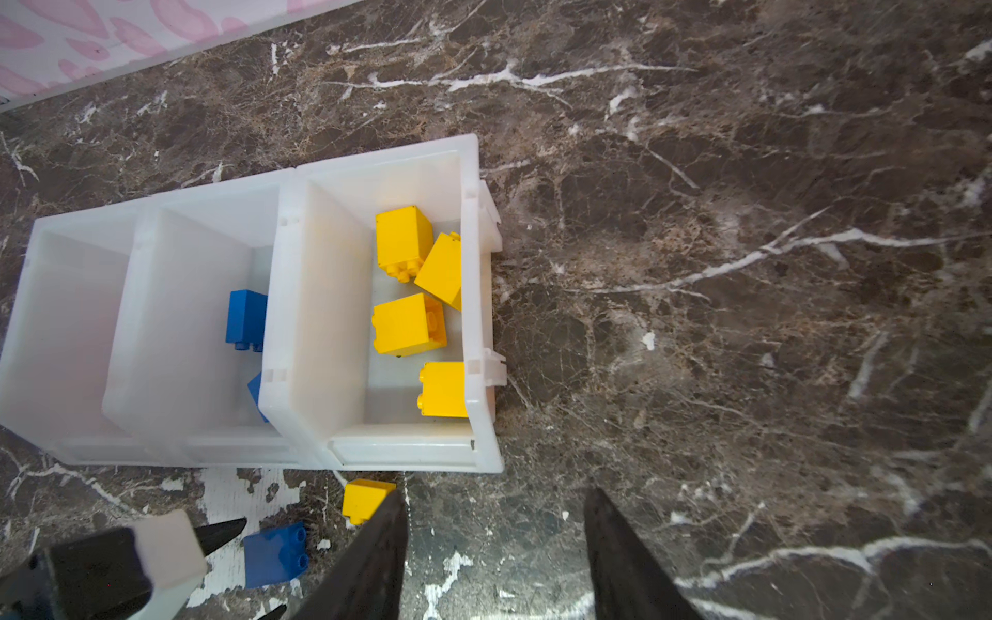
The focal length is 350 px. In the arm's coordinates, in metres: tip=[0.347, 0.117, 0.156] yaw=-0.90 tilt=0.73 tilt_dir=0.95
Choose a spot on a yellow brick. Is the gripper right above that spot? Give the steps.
Yellow brick: at (442, 375)
Going straight down, the gripper lands at: (542, 442)
Error right in the picture ≈ -0.058 m
Error up in the picture ≈ 0.040 m
Picture right, in the arm's axes = (cos(yaw), sin(yaw)) = (cos(-0.90), sin(-0.90)) = (0.622, -0.783)
Picture up, in the arm's axes = (-sin(yaw), cos(yaw)) = (0.783, 0.622)
Move = error right · picture right + error up · picture up = -0.058 · (0.622, -0.783) + 0.040 · (0.783, 0.622) = (-0.005, 0.070) m
New position = tip + move = (0.347, 0.117) + (-0.005, 0.070) = (0.342, 0.187) m
Length of the move = √((-0.005)² + 0.070²) = 0.070 m
Lined up (within 0.02 m)? 0.070 ≥ 0.02, so no
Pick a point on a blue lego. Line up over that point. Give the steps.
Blue lego: at (277, 560)
Going straight down, the gripper lands at: (542, 442)
Error right in the picture ≈ -0.186 m
Error up in the picture ≈ -0.076 m
Picture right, in the arm's axes = (cos(yaw), sin(yaw)) = (cos(-0.90), sin(-0.90)) = (0.622, -0.783)
Picture up, in the arm's axes = (-sin(yaw), cos(yaw)) = (0.783, 0.622)
Move = error right · picture right + error up · picture up = -0.186 · (0.622, -0.783) + (-0.076) · (0.783, 0.622) = (-0.175, 0.098) m
New position = tip + move = (0.347, 0.117) + (-0.175, 0.098) = (0.172, 0.215) m
Length of the move = √((-0.175)² + 0.098²) = 0.201 m
Already lined up (within 0.02 m)? 0.201 ≥ 0.02, so no
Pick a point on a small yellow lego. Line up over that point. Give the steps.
Small yellow lego: at (404, 233)
Going straight down, the gripper lands at: (542, 442)
Error right in the picture ≈ -0.088 m
Error up in the picture ≈ 0.134 m
Picture right, in the arm's axes = (cos(yaw), sin(yaw)) = (cos(-0.90), sin(-0.90)) = (0.622, -0.783)
Picture up, in the arm's axes = (-sin(yaw), cos(yaw)) = (0.783, 0.622)
Move = error right · picture right + error up · picture up = -0.088 · (0.622, -0.783) + 0.134 · (0.783, 0.622) = (0.050, 0.152) m
New position = tip + move = (0.347, 0.117) + (0.050, 0.152) = (0.397, 0.269) m
Length of the move = √(0.050² + 0.152²) = 0.160 m
Already lined up (within 0.02 m)? 0.160 ≥ 0.02, so no
